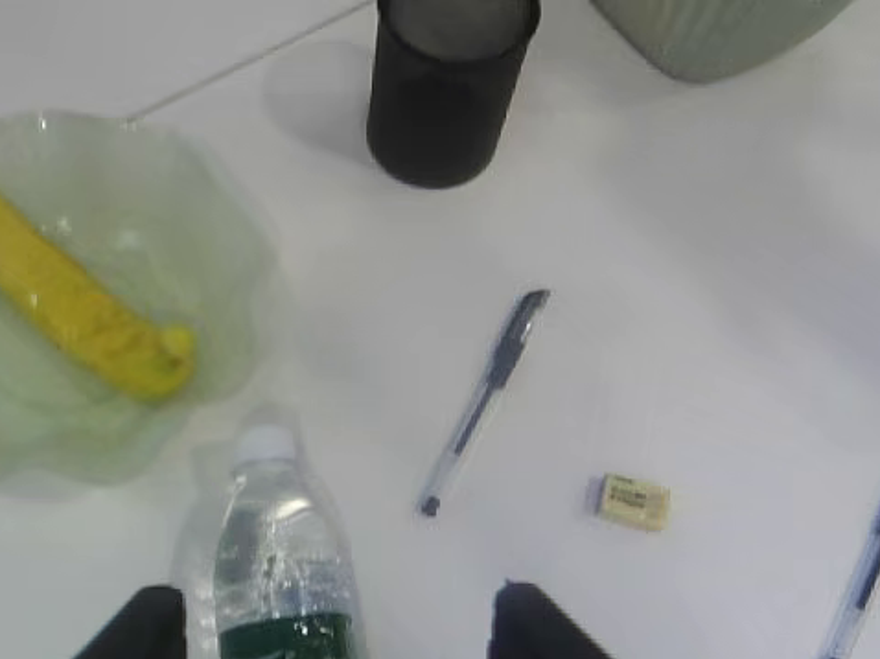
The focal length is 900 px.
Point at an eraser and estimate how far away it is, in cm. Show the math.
Pixel: (636, 505)
Edge pixels: (601, 495), (667, 511)
Apparent size = sqrt((667 - 601)^2 + (511 - 495)^2) = 68 px
Physical size: about 3.3 cm
Depth = focal length * physical size / apparent size = 900 * 3.3 / 68 = 43.7 cm
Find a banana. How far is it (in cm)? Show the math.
Pixel: (140, 358)
Edge pixels: (20, 309), (62, 251)
Apparent size = sqrt((62 - 20)^2 + (309 - 251)^2) = 72 px
Physical size: about 3.7 cm
Depth = focal length * physical size / apparent size = 900 * 3.7 / 72 = 46.2 cm
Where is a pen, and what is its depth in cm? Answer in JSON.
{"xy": [512, 341], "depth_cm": 49.5}
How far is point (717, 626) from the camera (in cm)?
44.5
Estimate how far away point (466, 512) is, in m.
0.46
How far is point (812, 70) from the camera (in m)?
0.59
